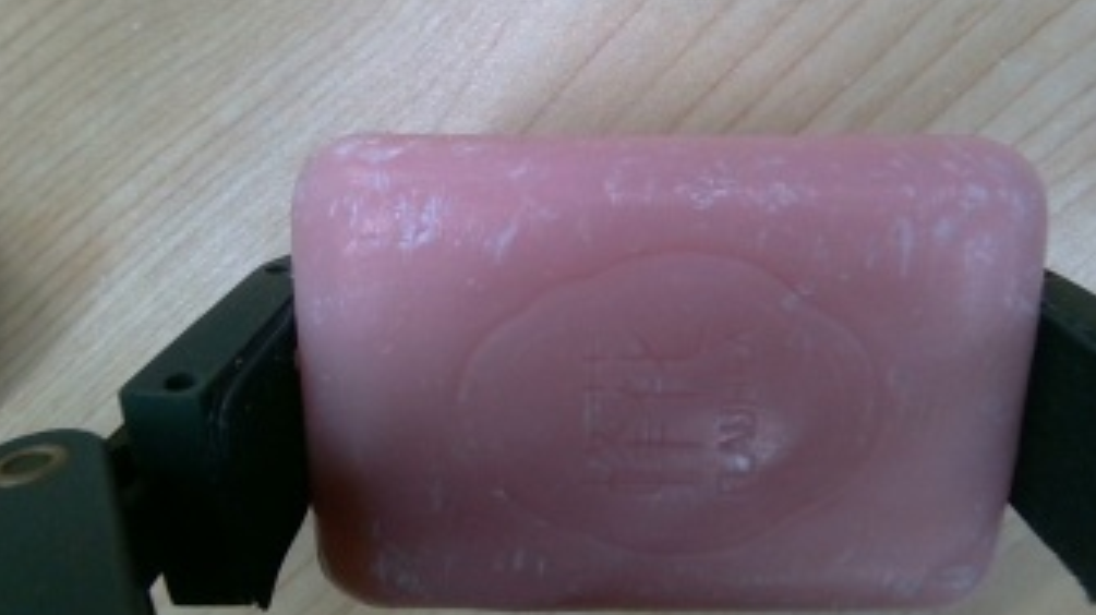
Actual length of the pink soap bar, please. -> About 74mm, I think.
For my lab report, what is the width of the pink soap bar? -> Maybe 49mm.
